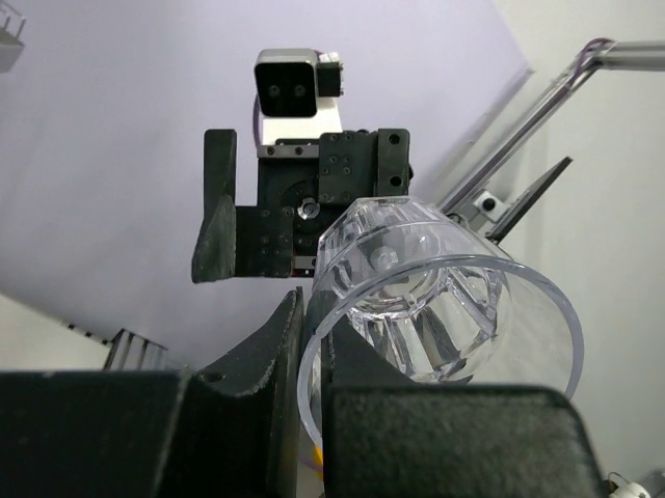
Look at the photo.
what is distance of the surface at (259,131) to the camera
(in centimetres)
30.3 cm
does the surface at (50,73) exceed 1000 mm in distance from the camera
nope
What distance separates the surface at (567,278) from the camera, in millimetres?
1017 mm
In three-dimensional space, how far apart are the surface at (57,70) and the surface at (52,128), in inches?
3.2 in
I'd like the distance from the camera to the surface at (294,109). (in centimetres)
29.4 cm
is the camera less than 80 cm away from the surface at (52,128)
yep
